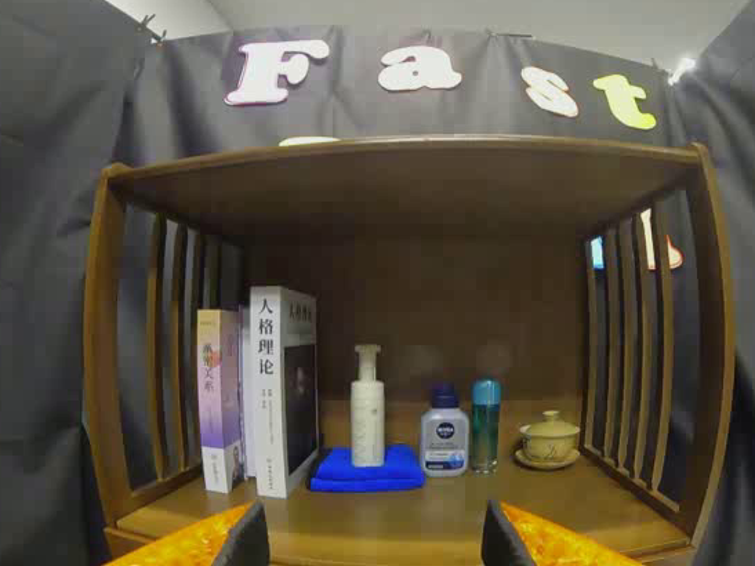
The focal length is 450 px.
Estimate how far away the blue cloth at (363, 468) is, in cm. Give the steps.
Actual span ≈ 12.4 cm
Edges: (315, 472), (418, 465)
Span in pixels = √((418 - 315)² + (472 - 465)²) = 103 px
Depth = focal length × actual span / span in pixels = 450 × 12.4 / 103 = 54.2 cm
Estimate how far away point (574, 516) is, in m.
0.40
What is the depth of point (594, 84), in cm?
120.3
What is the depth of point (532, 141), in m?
0.33
